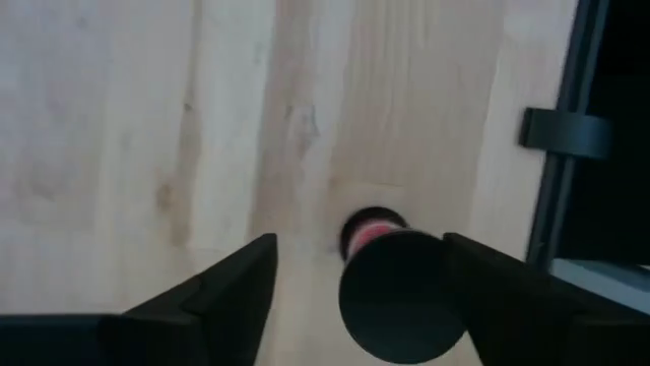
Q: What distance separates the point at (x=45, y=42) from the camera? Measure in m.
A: Depth: 0.194 m.
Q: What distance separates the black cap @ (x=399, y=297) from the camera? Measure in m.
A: Depth: 0.108 m.
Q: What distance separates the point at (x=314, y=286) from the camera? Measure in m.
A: Depth: 0.214 m.
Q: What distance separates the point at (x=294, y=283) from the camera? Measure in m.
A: Depth: 0.213 m.
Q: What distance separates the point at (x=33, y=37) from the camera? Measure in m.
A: Depth: 0.193 m.
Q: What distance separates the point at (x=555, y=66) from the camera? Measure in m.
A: Depth: 0.205 m.
